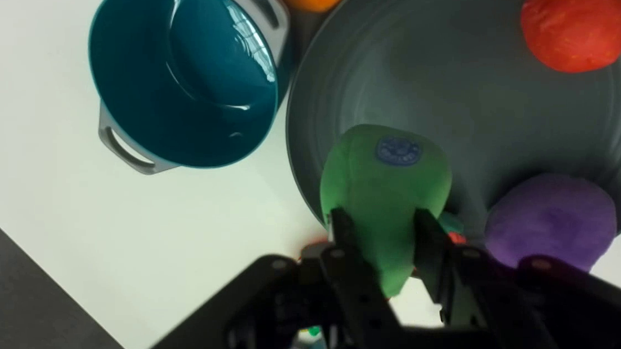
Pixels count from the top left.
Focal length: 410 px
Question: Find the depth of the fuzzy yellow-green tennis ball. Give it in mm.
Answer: not in the image

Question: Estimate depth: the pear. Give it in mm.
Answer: 169 mm

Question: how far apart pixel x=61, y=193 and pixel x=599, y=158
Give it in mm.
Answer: 477 mm

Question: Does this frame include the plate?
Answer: yes

